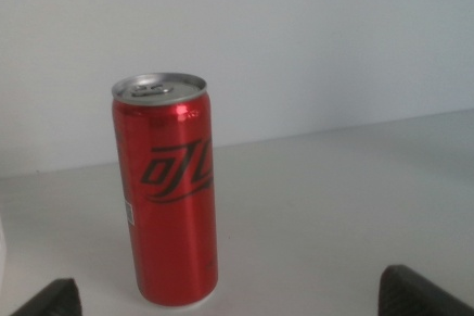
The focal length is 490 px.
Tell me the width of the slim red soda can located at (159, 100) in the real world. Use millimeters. 52 millimeters.
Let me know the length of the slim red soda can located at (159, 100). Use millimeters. 146 millimeters.
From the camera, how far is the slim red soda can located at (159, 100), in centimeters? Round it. 25 centimeters.
